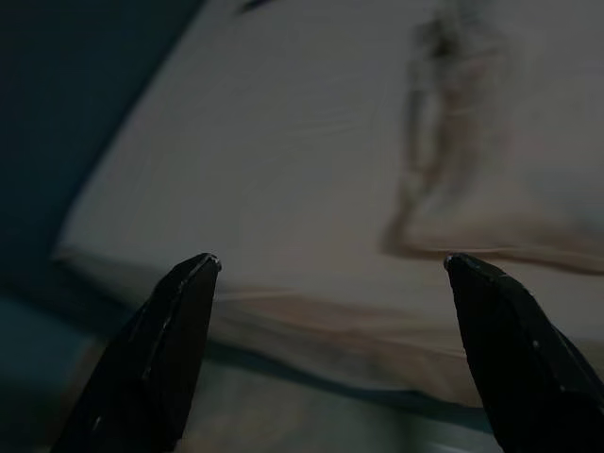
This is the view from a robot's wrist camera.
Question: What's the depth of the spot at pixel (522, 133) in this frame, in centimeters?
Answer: 33.2 centimeters.

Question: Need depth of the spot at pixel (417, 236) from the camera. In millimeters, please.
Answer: 356 millimeters.

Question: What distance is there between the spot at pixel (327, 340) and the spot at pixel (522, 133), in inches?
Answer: 11.2 inches.

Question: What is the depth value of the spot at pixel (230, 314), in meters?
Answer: 0.463 meters.

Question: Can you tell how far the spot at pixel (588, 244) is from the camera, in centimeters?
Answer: 31.0 centimeters.

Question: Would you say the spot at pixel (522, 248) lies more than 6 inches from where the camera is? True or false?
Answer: True.

